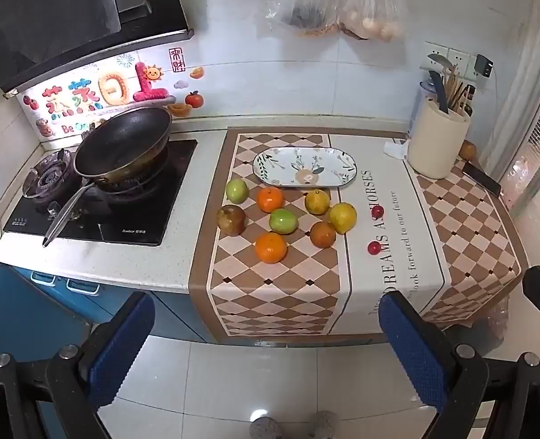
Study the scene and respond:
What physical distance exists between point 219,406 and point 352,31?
1.433 m

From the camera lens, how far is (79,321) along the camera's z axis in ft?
3.394

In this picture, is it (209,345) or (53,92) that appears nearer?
(53,92)

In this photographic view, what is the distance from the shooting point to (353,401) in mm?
978

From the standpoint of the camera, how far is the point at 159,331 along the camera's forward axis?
104.8 centimetres

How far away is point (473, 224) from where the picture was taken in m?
0.600

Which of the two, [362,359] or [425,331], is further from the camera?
[362,359]

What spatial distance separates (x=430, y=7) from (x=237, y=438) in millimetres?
1676

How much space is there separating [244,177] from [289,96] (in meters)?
0.303

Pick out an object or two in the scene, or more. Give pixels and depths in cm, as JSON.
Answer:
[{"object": "dark wok", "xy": [123, 146], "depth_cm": 73.8}]

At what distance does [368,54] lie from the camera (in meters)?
0.653

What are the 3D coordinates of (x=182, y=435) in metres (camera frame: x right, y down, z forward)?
(-0.382, 0.955, 0.890)

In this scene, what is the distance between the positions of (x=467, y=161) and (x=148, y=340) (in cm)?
155.3

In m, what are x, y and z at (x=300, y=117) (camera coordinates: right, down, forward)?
(0.098, -0.329, 0.840)

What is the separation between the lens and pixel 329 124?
85.2 cm

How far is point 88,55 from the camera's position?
54.5 cm

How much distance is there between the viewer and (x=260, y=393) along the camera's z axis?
1.024m

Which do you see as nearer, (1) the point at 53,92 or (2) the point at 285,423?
(1) the point at 53,92
